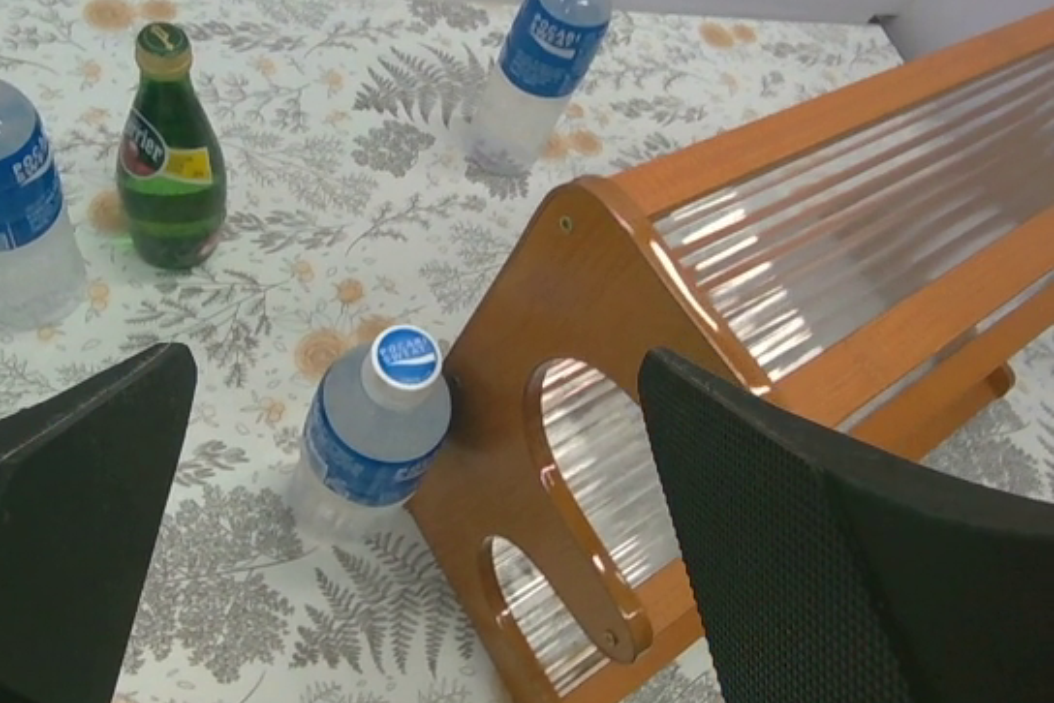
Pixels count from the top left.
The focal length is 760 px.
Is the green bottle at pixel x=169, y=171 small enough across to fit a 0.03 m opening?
nope
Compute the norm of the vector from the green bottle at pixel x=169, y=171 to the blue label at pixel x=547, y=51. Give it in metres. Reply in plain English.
Looks like 0.268 m.
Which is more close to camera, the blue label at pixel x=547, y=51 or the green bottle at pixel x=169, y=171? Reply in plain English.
It looks like the green bottle is nearer.
